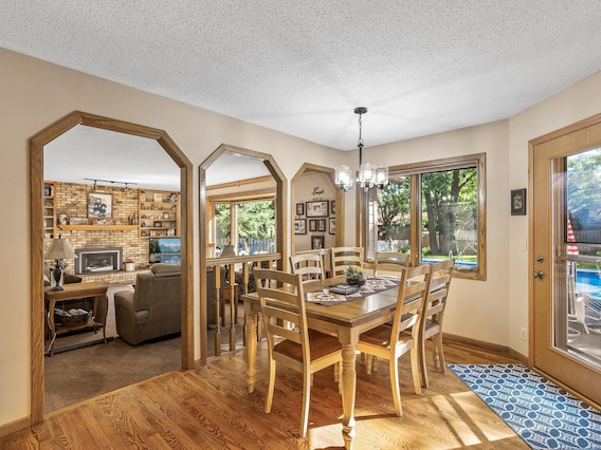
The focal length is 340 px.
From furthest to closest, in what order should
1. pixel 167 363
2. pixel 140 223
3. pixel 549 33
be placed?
pixel 140 223 → pixel 167 363 → pixel 549 33

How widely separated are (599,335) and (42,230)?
410 centimetres

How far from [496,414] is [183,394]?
92.4 inches

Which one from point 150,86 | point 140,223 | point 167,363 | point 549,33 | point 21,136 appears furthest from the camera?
point 140,223

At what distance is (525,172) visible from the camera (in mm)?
3202

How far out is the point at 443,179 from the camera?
4083 mm

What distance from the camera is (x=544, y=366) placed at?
2.93 m

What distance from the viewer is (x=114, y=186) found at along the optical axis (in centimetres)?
890

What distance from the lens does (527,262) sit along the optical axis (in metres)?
3.17

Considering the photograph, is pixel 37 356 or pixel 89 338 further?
pixel 89 338

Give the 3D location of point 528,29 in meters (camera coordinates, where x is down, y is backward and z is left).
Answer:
(-1.14, -1.89, -1.32)

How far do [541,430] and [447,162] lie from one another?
277 centimetres

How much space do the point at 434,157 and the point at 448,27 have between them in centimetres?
233

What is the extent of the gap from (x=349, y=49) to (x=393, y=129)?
190cm

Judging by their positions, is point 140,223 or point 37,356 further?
point 140,223

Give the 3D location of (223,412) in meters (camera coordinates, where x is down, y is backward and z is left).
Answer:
(1.35, -2.43, 0.55)

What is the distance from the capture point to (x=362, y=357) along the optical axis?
3322mm

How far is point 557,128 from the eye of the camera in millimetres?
2778

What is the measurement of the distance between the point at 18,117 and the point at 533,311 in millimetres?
4376

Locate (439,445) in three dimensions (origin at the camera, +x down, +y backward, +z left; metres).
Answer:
(1.34, -2.01, -0.85)

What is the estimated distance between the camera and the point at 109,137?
171 inches

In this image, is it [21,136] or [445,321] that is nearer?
[21,136]

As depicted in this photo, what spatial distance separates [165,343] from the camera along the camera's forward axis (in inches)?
156
